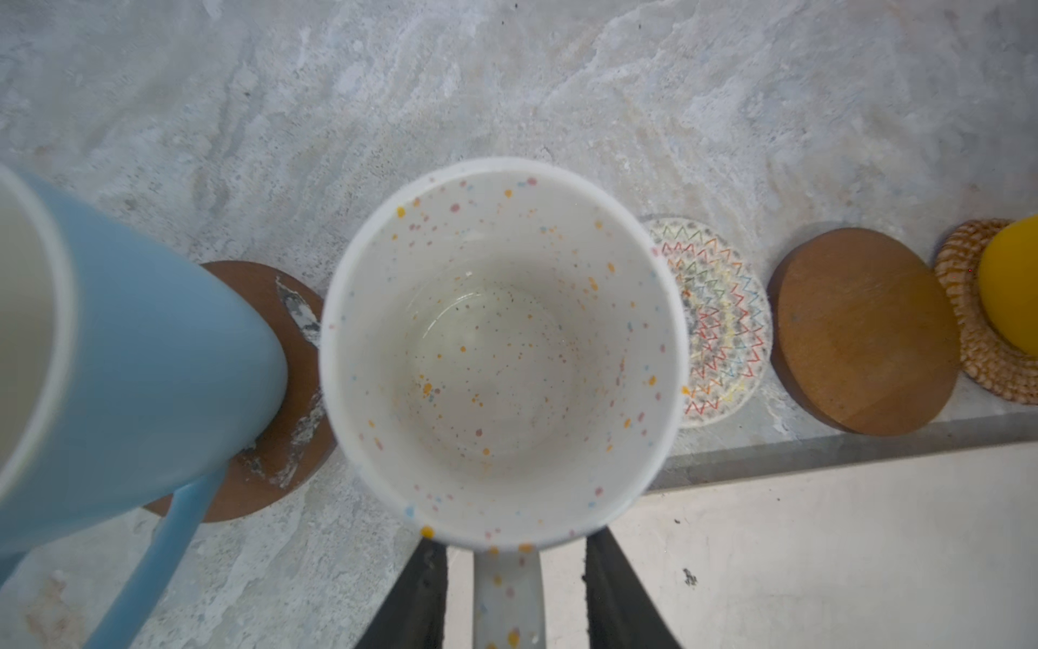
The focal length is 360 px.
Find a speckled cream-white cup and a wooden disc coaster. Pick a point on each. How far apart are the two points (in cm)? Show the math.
Speckled cream-white cup: at (506, 343), depth ≈ 17.8 cm
Wooden disc coaster: at (866, 330), depth ≈ 19.9 cm
Difference in the image plane ≈ 19.7 cm
Depth difference = 19.9 - 17.8 = 2.1 cm
Total distance = √(difference in the image plane² + depth difference²) = √(19.7² + 2.1²) = 19.8 cm
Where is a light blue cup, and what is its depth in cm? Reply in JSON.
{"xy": [146, 372], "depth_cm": 8.2}
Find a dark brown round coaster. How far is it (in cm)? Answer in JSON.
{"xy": [272, 467], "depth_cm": 16.0}
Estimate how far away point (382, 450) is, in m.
0.089
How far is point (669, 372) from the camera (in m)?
0.093
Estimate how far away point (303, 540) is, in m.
0.168
